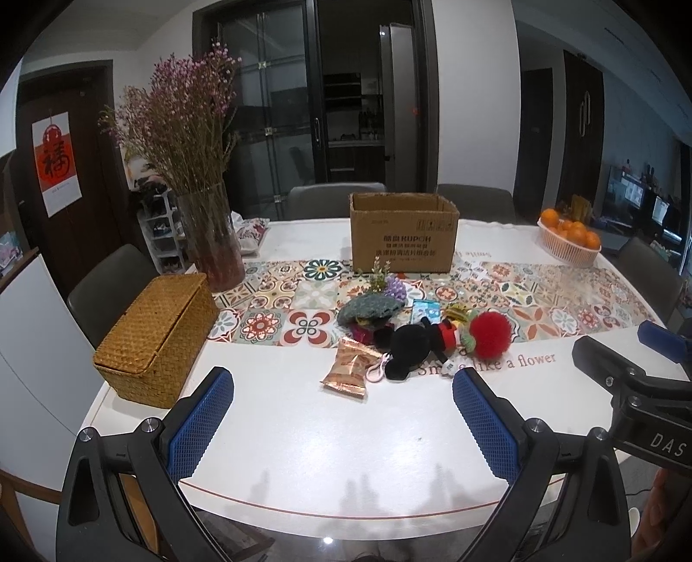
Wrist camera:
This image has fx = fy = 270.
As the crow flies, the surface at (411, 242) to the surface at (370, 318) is 23.6 centimetres.
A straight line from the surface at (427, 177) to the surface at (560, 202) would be 191.2 centimetres long.
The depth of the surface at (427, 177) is 153.2 centimetres.
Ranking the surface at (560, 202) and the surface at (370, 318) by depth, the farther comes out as the surface at (560, 202).
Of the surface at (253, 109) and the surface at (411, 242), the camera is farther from the surface at (253, 109).
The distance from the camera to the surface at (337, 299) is 53.8 centimetres.
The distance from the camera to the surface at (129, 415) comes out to 30.8 centimetres.
